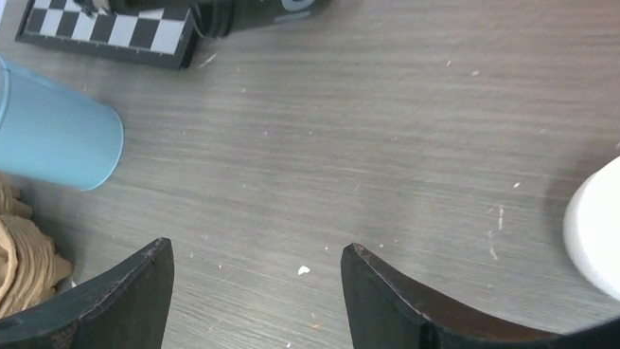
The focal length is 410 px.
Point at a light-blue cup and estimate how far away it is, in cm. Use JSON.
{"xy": [43, 135], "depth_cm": 38.5}
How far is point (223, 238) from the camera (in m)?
0.386
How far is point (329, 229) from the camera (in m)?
0.341
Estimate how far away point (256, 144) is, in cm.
38.7
